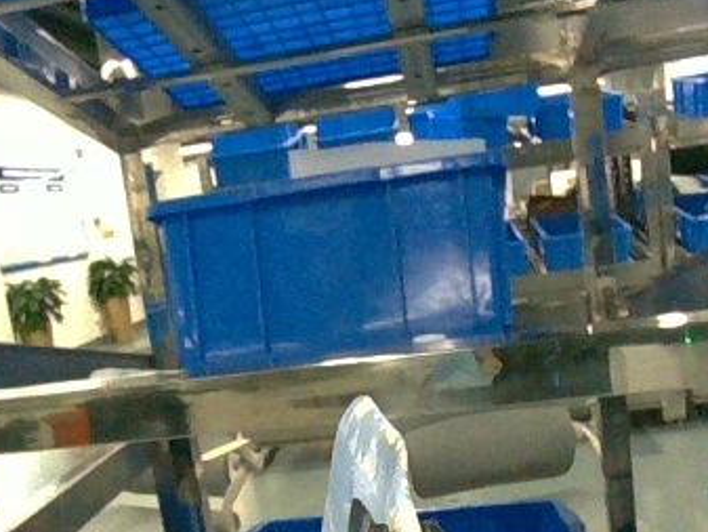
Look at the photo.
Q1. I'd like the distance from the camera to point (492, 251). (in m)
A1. 0.806 m.

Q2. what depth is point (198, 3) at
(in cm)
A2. 91.8 cm.

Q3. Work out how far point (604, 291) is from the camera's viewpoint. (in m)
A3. 1.212 m.

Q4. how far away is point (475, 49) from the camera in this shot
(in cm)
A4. 110.2 cm.

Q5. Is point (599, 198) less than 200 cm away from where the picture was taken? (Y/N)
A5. Y.

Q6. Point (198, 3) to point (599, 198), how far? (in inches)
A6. 24.2 in.

